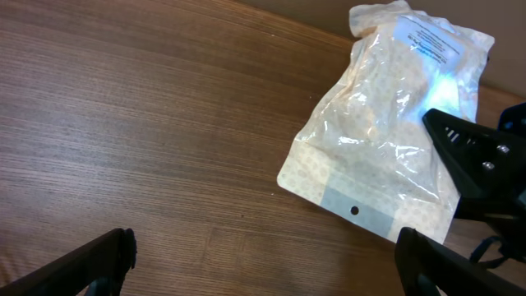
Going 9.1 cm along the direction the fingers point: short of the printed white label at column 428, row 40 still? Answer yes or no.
Yes
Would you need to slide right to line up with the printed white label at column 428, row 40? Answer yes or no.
Yes
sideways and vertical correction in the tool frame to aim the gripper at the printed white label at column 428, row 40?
Right: 14.4 cm; up: 5.5 cm
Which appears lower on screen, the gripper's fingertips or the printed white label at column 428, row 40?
The gripper's fingertips
